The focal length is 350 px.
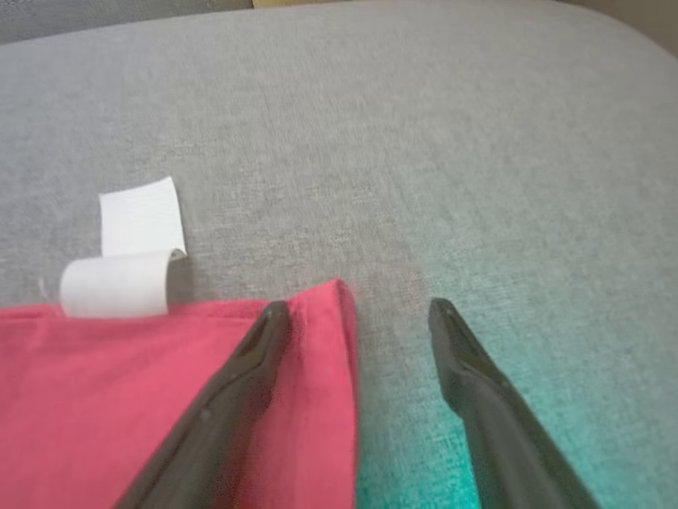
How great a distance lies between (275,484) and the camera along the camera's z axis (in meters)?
0.077

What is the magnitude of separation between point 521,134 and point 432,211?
0.209ft

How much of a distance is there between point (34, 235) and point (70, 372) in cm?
5.4

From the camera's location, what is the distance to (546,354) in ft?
0.332

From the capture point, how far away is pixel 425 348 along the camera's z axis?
0.329ft

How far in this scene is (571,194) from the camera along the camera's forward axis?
5.34 inches

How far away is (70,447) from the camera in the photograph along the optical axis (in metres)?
0.080

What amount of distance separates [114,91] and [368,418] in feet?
0.568

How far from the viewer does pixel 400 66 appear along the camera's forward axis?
0.585 feet

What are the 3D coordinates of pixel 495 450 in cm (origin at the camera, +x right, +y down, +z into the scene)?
(2.9, 3.6, 6.0)

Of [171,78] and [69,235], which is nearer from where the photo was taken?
[69,235]

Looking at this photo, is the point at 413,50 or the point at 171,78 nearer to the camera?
the point at 171,78

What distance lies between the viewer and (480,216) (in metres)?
0.127

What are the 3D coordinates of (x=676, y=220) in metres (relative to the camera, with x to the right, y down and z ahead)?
(0.137, -0.014, 0.132)

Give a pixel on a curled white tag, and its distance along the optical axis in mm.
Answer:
(126, 276), 97 mm

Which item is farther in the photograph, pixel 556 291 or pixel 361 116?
pixel 361 116

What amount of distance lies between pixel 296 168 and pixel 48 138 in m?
0.100

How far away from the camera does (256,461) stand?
3.15 inches
